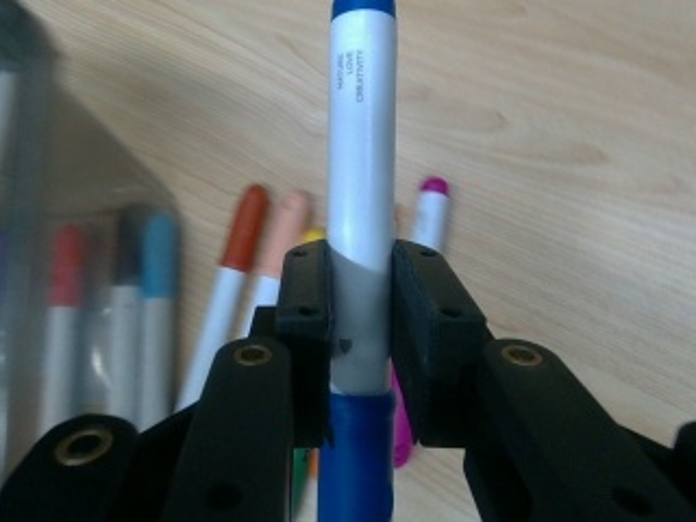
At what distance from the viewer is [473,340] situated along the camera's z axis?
76 millimetres

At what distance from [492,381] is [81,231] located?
0.274 meters

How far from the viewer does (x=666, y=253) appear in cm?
22.4

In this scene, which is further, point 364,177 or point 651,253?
point 651,253

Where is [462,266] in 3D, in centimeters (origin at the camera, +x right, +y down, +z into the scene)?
(5.5, 0.3, 23.6)

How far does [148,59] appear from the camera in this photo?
0.291 metres

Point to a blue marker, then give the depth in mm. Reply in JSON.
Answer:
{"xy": [359, 218], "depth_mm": 98}

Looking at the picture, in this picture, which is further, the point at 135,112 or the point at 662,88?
the point at 135,112

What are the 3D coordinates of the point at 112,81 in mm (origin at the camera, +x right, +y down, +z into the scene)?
(-152, -116, 292)

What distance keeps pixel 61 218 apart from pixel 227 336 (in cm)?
13.5

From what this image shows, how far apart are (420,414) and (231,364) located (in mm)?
33

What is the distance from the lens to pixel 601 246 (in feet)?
0.750

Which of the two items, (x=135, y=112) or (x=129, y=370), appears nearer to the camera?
(x=129, y=370)

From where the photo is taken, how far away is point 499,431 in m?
0.064

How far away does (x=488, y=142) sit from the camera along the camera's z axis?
0.247 m

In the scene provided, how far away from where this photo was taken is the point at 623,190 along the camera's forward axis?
232 mm

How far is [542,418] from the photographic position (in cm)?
6.0
